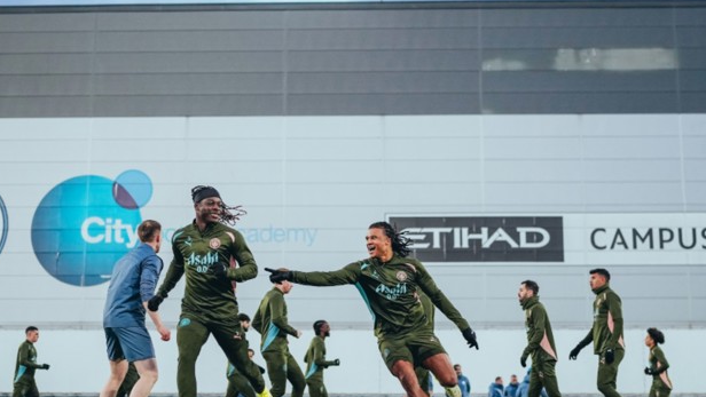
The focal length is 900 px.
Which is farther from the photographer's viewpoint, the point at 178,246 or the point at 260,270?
the point at 260,270

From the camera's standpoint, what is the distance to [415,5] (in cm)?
2433

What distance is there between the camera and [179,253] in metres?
8.94

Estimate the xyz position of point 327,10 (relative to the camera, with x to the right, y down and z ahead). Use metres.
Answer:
(-0.68, -5.06, 24.41)

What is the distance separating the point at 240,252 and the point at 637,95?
17330 millimetres

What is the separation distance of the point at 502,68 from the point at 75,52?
37.7 ft

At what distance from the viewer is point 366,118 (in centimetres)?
2358

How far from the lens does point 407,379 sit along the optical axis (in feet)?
28.9

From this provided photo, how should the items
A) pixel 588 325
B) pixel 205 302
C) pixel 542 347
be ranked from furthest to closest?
pixel 588 325, pixel 542 347, pixel 205 302

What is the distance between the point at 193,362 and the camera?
8.69 meters

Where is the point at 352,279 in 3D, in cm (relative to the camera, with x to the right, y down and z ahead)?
(0, 82, 904)

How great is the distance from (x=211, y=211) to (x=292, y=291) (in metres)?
13.8

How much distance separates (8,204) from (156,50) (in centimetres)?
553

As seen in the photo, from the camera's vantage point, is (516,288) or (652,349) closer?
(652,349)

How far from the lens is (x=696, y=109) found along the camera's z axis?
23328mm

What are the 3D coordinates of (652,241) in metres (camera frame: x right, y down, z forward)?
(7.62, 1.10, 22.50)

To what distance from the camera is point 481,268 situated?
22.5 m

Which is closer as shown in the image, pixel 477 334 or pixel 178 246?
pixel 178 246

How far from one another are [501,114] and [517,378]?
6859 mm

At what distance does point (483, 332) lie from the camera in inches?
855

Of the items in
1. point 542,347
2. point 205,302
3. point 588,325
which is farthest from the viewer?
point 588,325

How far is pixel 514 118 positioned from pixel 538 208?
2498 millimetres

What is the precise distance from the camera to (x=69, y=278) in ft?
75.6
